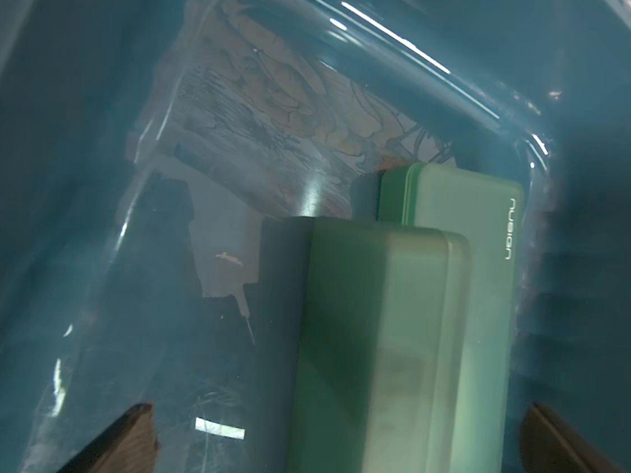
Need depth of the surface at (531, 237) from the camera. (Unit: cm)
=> Maybe 20.6 cm.
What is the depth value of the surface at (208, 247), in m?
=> Estimated at 0.146 m.
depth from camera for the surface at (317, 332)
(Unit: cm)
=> Around 15.0 cm.
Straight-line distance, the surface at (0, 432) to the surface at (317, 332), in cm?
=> ~10.3 cm
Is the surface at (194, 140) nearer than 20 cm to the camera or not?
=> yes
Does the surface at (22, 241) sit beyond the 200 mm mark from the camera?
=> no
